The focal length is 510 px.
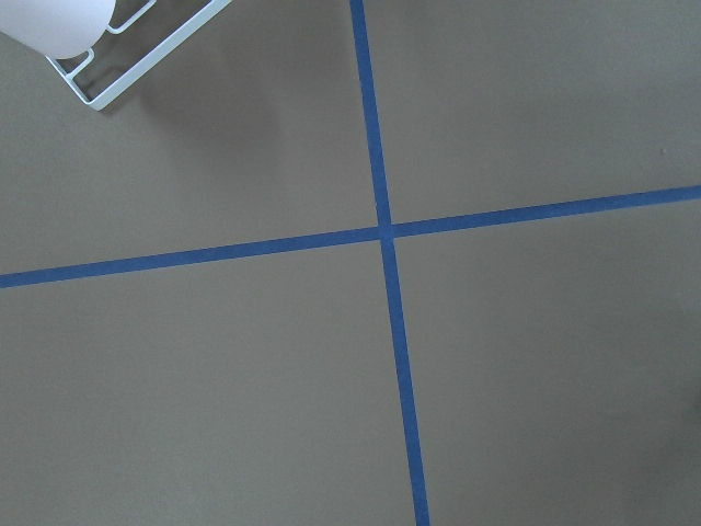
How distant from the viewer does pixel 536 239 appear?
370 mm

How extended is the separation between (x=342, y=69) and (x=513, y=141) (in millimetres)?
137

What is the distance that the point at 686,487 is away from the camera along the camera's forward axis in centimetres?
36.1

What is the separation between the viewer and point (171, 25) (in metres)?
0.38

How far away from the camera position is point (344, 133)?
0.38m

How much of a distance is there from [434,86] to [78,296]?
0.31 m

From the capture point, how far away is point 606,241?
1.205 ft

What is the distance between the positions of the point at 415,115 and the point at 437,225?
0.271 ft

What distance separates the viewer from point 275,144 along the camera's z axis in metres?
0.38

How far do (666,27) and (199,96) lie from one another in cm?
34.7

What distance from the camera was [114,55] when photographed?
0.39 m

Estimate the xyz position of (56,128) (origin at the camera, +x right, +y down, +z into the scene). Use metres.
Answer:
(-0.225, -0.105, 0.388)

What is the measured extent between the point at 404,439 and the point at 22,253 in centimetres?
32.0

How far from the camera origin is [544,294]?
1.209ft

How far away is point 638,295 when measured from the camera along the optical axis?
366 millimetres

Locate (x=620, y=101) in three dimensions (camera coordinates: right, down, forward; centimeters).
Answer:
(19.6, -12.0, 36.9)

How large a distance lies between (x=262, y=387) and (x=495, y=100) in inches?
10.71

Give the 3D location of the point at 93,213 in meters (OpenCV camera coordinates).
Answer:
(-0.195, -0.040, 0.385)
